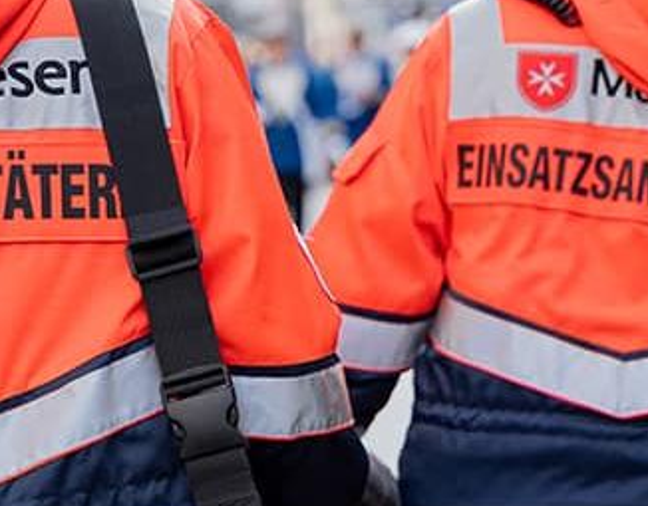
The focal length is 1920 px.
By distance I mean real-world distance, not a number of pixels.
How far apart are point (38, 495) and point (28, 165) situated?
0.36m

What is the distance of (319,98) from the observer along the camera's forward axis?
2111cm

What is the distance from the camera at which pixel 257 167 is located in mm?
2149

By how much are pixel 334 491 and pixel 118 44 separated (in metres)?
0.58

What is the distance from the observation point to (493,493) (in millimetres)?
2704

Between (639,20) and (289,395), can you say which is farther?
(639,20)

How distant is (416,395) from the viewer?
2858mm

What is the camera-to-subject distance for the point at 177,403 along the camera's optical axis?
6.73 ft

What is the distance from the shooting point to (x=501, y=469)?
270 centimetres

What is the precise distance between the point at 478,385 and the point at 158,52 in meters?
0.84

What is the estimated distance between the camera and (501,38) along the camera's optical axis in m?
2.80

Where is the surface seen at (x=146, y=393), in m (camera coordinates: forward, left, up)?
(2.08, 0.19, -0.15)

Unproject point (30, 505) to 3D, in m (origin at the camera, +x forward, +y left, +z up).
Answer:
(2.05, 0.31, -0.27)

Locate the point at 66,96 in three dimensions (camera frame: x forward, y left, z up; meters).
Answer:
(2.12, 0.29, 0.17)

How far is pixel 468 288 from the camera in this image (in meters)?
2.77

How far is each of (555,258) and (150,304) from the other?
2.73ft

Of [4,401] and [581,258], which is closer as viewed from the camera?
[4,401]

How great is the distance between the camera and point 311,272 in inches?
85.7

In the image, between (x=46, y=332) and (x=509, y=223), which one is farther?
(x=509, y=223)

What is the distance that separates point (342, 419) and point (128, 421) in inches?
10.8

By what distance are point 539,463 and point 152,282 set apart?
0.83m
